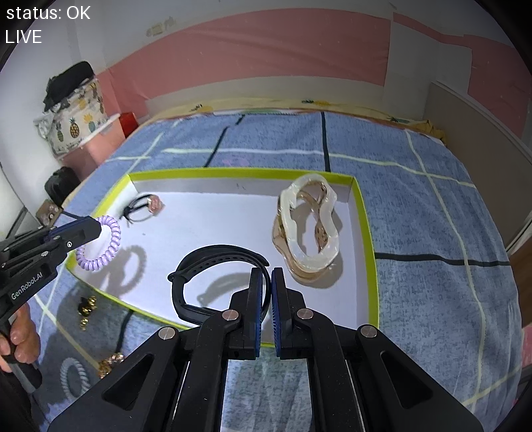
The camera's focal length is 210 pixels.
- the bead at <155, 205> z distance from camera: 209 mm
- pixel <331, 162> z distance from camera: 253 mm
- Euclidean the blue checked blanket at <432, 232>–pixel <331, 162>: 156 mm
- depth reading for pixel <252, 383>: 106 mm
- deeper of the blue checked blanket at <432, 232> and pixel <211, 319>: the blue checked blanket at <432, 232>
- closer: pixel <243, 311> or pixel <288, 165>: pixel <243, 311>
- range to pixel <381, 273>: 149 mm
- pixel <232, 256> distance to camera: 125 mm
